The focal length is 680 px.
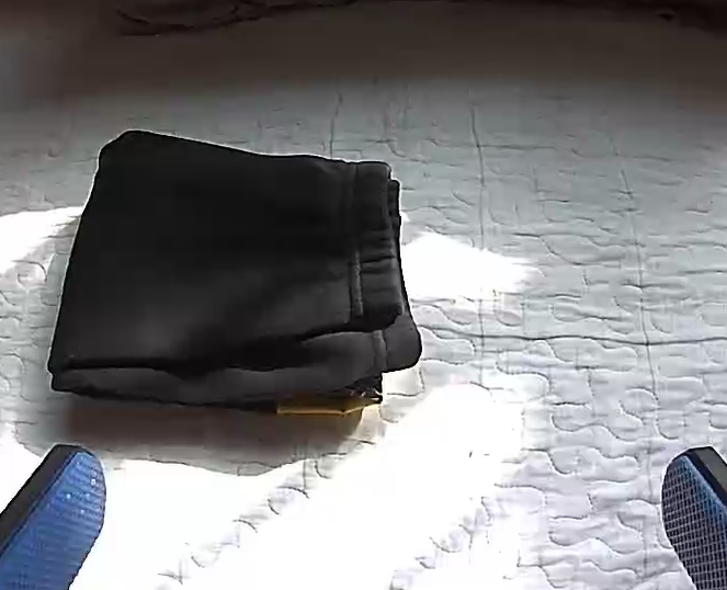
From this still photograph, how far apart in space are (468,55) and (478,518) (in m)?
0.310

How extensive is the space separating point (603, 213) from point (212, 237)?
0.770 feet

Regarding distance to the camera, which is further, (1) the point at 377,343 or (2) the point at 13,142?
(2) the point at 13,142

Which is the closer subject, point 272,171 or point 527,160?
point 272,171

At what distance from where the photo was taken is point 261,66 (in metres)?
0.464

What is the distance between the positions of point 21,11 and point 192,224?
1.228ft

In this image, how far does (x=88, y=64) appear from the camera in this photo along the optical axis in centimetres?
48.6

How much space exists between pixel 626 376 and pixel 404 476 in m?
0.137

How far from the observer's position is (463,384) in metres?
0.366

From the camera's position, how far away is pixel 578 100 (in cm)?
43.1

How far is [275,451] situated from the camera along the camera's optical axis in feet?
1.172

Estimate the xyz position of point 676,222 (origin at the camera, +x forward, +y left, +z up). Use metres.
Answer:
(0.391, -0.197, 0.044)

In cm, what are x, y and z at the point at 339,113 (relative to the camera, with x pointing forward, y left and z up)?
(43.9, 1.6, 12.1)

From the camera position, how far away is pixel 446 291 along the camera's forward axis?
1.266ft

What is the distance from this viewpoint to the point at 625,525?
33.1 centimetres

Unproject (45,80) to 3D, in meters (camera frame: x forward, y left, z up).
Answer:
(0.484, 0.260, 0.170)

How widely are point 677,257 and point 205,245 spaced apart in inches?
10.90

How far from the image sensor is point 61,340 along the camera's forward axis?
0.330m

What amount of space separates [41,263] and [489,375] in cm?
29.5

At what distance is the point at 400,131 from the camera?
0.430m

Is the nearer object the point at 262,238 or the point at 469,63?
the point at 262,238
